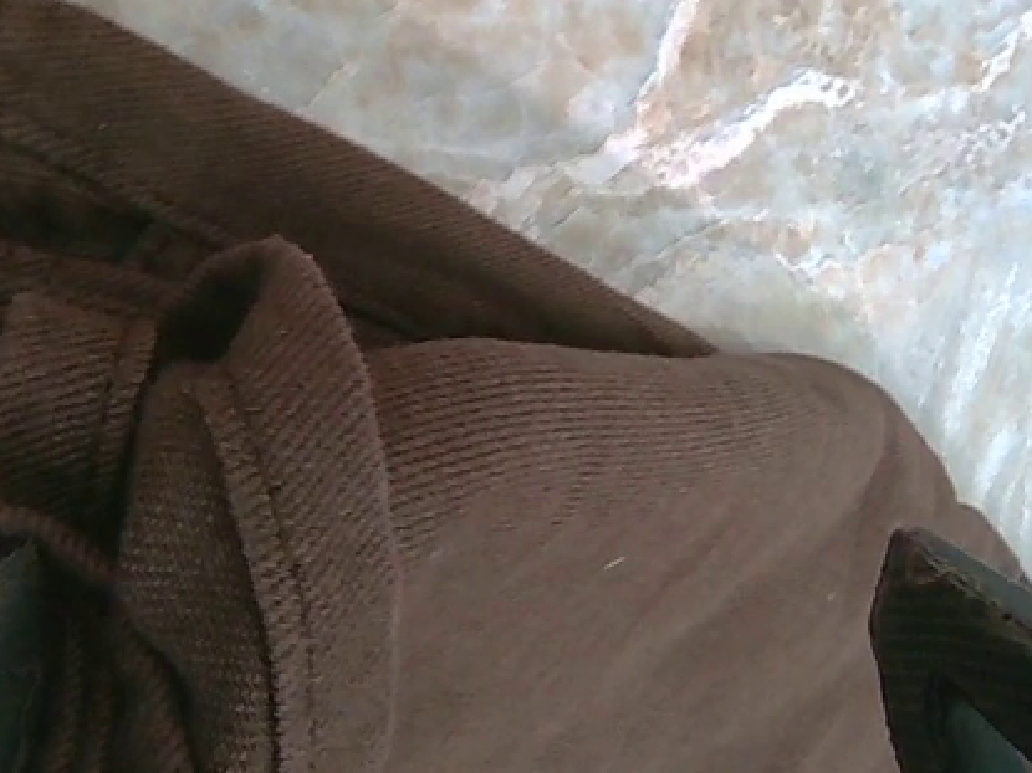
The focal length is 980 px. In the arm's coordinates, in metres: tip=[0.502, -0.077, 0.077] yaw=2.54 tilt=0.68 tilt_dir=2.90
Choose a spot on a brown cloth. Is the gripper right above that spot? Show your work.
Brown cloth: at (319, 560)
Where the gripper would land: (188, 384)
Offset right in the picture ~ -0.015 m (as if seen from straight overhead; perspective puts the point's pixel right of the landing spot)
Offset up in the picture ~ 0.008 m (as if seen from straight overhead; perspective puts the point's pixel below the landing spot)
Picture right, in the arm's axes = (cos(yaw), sin(yaw)) = (cos(2.54), sin(2.54)) = (-0.824, 0.566)
Picture up, in the arm's axes = (-sin(yaw), cos(yaw)) = (-0.566, -0.824)
Move = offset right * picture right + offset up * picture up = -0.015 * (-0.824, 0.566) + 0.008 * (-0.566, -0.824) = (0.008, -0.015) m
Goal = tip + move = (0.502, -0.077) + (0.008, -0.015) = (0.510, -0.092) m
Length of the move = sqrt(0.008**2 + (-0.015)**2) = 0.017 m
Lined up (within 0.02 m)? 0.017 < 0.02, so yes
